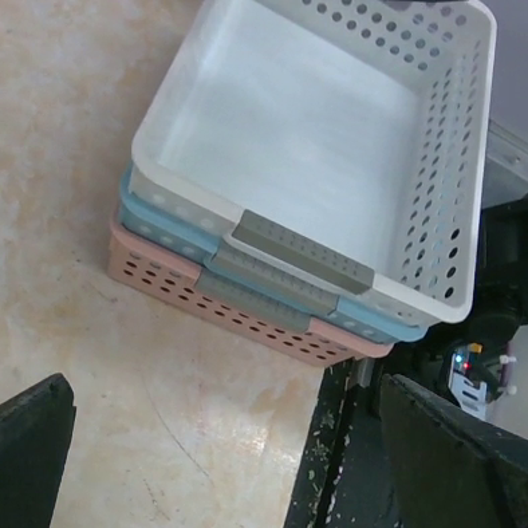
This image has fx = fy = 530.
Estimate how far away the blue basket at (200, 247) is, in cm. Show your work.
True span ≈ 19.1 cm
Edge pixels: (121, 195), (395, 342)
Span in the image = sqrt((395 - 121)^2 + (342 - 195)^2) = 311 px
Distance from the camera = focal length * true span / span in the image = 530 * 19.1 / 311 = 32.5 cm
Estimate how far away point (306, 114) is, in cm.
42.2
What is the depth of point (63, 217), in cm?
40.2
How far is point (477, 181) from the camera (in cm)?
34.4
